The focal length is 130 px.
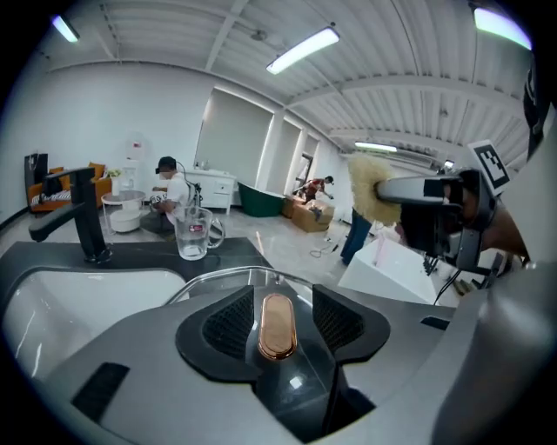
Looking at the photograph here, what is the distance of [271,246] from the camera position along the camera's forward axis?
186.7 cm

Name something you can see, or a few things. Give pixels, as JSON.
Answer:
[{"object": "handle", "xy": [277, 325]}]

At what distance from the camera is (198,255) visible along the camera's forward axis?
0.823 feet

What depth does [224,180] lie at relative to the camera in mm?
2219

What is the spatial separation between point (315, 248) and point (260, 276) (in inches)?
80.79

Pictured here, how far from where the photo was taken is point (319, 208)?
2.816 metres

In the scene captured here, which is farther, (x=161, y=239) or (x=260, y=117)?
(x=260, y=117)

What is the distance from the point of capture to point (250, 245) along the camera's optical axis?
14.54 inches

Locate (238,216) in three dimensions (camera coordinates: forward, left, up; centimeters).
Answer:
(259.3, 90.3, 9.6)

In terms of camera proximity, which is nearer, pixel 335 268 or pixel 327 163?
pixel 335 268

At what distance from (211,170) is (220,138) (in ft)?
2.369

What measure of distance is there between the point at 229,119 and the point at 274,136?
1.174m

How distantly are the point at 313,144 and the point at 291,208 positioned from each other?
2.403 m

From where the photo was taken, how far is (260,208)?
282.3 centimetres

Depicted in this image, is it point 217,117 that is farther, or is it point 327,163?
point 327,163

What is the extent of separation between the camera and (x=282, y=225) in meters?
2.780

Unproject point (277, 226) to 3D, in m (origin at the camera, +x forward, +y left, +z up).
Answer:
(2.676, 0.110, -0.100)

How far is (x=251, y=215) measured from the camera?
284.1cm
